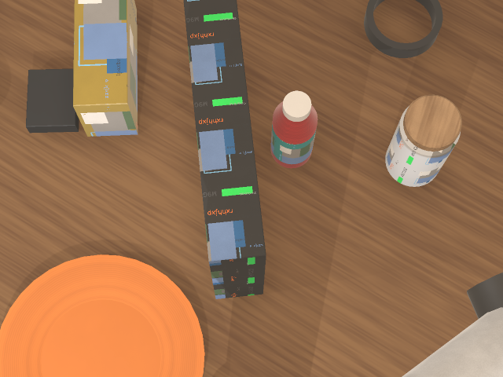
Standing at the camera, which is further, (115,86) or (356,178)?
(356,178)

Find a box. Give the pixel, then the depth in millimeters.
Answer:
(50, 101), 1106 millimeters

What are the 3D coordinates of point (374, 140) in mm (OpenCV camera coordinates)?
(147, -57, 1116)

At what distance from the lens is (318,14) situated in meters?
1.165

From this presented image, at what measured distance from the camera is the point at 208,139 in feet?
2.975

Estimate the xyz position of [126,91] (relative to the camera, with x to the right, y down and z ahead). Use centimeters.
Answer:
(-13.7, -10.7, 102.8)

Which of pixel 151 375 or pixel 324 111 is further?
pixel 324 111

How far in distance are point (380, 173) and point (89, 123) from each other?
34.5cm

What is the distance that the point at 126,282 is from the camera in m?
1.054

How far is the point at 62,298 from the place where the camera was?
3.445ft

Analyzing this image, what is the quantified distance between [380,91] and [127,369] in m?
0.444

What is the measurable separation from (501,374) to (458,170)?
42.4cm

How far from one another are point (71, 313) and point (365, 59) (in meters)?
0.466

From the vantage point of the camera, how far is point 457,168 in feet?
3.629

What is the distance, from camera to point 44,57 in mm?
1147

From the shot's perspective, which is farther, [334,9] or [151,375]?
[334,9]

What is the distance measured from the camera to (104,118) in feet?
3.484

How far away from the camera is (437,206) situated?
1.092 metres
